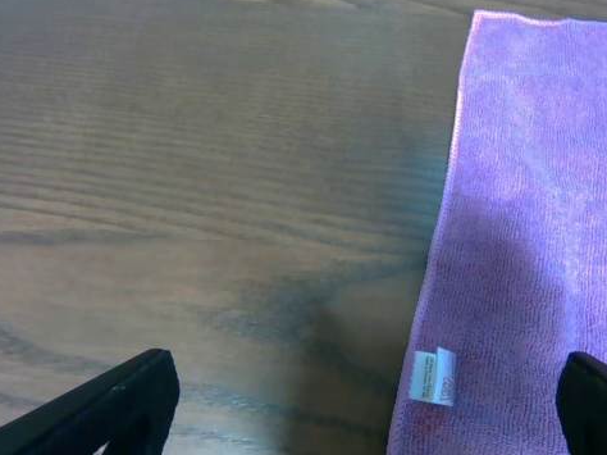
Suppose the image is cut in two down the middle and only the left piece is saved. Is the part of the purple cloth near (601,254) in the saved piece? No.
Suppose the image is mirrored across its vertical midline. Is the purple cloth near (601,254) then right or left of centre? Left.
